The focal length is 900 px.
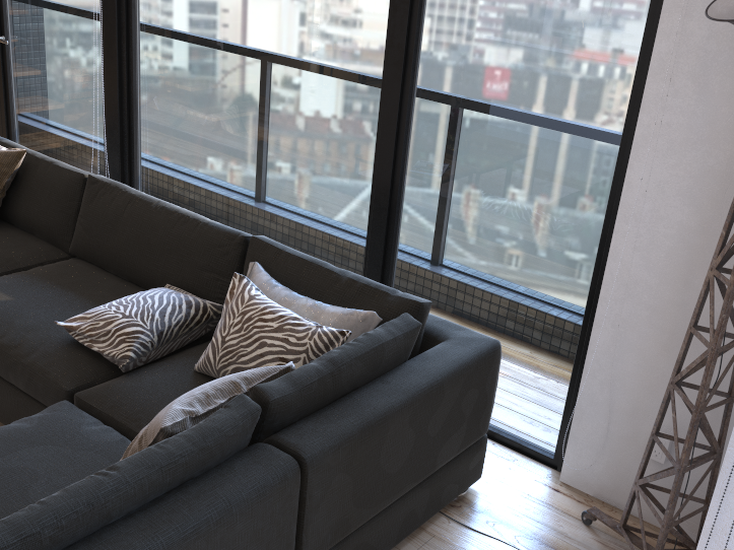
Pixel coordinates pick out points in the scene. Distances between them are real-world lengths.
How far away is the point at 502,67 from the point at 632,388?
116 cm

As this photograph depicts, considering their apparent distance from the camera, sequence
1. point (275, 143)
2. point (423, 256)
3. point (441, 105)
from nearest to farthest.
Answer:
1. point (441, 105)
2. point (423, 256)
3. point (275, 143)

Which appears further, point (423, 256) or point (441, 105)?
point (423, 256)

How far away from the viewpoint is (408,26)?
3.25 metres

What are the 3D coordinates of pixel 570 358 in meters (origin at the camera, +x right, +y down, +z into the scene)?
(0.72, 0.30, 3.20)

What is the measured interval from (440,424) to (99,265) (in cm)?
173

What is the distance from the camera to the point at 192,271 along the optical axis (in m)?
3.41

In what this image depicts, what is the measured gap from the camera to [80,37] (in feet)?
14.6

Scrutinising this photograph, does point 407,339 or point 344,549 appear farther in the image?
point 407,339

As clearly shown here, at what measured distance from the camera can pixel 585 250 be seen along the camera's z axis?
10.0 ft

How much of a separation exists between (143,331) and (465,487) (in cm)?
122

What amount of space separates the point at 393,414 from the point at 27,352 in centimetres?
135

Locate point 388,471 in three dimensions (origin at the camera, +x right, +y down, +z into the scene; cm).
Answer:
(6, 57, 258)

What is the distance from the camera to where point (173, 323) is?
3.09 meters

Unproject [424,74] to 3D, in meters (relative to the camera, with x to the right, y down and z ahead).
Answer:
(0.21, -0.72, 3.29)

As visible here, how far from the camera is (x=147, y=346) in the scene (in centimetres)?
299

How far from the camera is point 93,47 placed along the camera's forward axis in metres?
4.42

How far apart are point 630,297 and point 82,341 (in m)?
1.83

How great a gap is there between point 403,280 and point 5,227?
6.12ft

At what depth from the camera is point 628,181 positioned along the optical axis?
282 centimetres

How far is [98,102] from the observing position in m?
4.51

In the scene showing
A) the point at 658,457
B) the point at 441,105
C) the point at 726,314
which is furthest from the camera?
the point at 441,105
